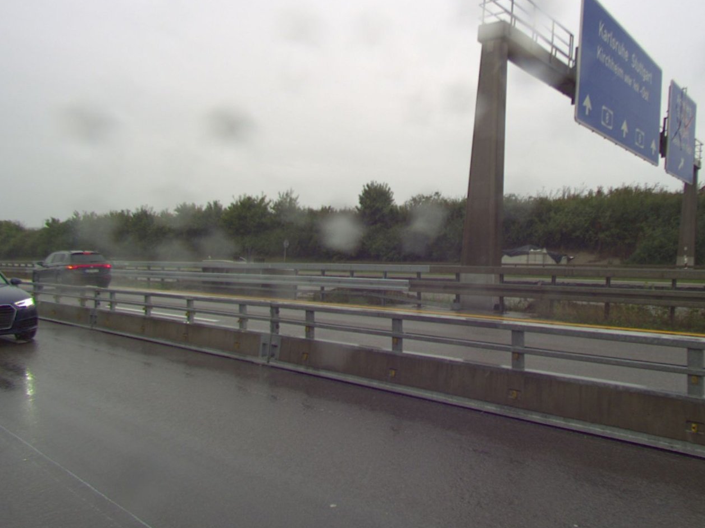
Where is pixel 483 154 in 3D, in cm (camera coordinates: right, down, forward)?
(362, -294, 1509)

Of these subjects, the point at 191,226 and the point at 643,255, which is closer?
the point at 643,255

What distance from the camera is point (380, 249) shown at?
4938 centimetres

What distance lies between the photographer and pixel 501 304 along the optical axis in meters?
13.6

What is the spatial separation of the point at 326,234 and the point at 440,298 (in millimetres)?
39060

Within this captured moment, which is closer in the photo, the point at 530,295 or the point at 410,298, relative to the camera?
the point at 530,295

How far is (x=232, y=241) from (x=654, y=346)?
60.8m

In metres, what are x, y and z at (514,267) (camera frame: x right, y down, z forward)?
(3.92, 0.10, 13.33)

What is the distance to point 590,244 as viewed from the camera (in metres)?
38.8

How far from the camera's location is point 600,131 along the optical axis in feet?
62.0

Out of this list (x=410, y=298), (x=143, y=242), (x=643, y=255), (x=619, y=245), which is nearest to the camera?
(x=410, y=298)

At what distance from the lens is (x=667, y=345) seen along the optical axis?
8.35 meters

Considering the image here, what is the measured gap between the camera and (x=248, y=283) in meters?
20.5

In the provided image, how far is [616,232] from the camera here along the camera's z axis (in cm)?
3658

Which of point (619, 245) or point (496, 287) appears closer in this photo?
point (496, 287)

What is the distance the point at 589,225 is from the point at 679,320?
2946cm

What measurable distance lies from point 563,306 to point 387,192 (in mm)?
40932

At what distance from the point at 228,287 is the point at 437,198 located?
29.9 m

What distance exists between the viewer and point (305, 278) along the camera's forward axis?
18.3 meters

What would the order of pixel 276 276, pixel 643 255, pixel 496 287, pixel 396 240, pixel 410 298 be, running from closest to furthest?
pixel 496 287, pixel 410 298, pixel 276 276, pixel 643 255, pixel 396 240

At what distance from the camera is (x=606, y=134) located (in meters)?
19.2

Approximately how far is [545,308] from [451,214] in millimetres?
35696

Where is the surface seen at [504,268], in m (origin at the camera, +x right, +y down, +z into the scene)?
(3.74, 0.10, 13.57)
